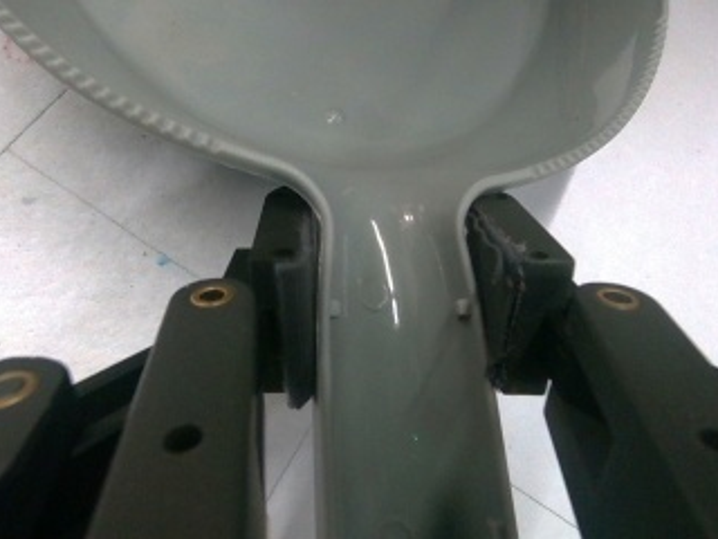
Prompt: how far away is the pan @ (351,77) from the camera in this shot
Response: approx. 12.7 centimeters

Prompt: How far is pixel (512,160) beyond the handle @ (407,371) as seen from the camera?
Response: approx. 2.7 centimeters

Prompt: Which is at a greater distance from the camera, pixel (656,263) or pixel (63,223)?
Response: pixel (656,263)

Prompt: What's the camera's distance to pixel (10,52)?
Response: approx. 11.4 centimeters

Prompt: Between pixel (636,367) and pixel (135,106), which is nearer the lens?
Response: pixel (636,367)

